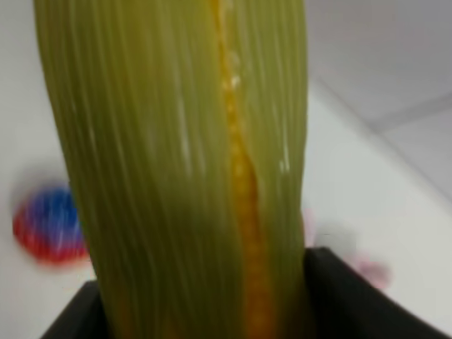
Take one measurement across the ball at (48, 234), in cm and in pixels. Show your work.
Physical span ≈ 5.2 cm
Endpoints: (36, 192), (57, 264)
Span in pixels = √((57 - 36)² + (264 - 192)²) = 75 px
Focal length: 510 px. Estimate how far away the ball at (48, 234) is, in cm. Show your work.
Distance = focal length × physical span / span in pixels = 510 × 5.2 / 75 = 35.4 cm
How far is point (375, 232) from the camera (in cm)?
48.5
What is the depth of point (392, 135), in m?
0.504
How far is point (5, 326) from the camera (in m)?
0.389
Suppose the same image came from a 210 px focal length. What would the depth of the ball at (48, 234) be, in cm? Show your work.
Distance = focal length × physical span / span in pixels = 210 × 5.2 / 75 = 14.6 cm
